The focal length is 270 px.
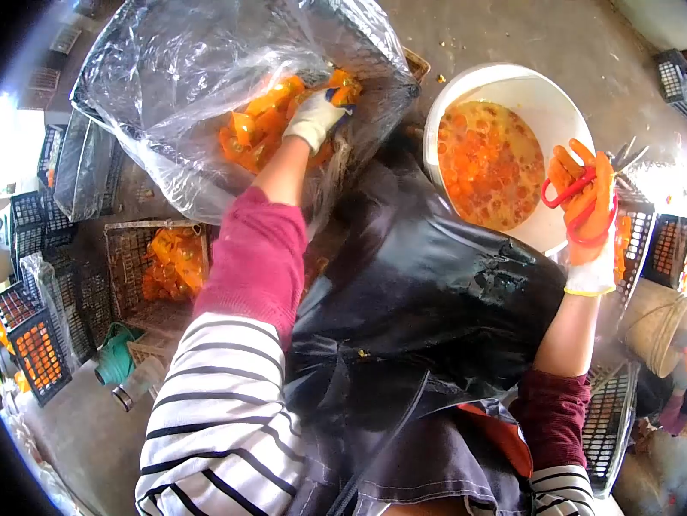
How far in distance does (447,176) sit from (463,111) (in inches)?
5.64

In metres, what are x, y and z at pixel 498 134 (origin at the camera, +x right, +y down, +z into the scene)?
(0.306, -0.250, 0.424)

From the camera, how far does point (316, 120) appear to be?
0.355 metres

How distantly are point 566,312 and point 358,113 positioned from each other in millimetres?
446

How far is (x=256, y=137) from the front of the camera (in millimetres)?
409

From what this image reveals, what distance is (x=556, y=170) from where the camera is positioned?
0.239m

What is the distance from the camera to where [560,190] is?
0.821 feet

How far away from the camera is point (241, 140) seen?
385 mm

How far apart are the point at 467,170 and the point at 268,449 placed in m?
0.514

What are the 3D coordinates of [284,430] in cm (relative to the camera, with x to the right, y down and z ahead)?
(-3.6, 9.7, 12.4)

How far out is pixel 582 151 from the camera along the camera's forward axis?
21.4cm

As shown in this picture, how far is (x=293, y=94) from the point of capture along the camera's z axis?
1.466 ft

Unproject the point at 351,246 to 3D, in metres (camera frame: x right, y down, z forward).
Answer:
(0.009, -0.013, 0.290)

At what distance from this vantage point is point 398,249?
10.43 inches

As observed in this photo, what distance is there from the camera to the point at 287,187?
302 millimetres
